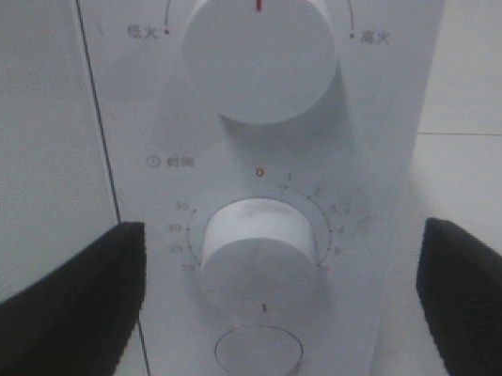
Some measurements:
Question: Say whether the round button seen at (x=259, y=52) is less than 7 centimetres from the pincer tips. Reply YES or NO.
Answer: YES.

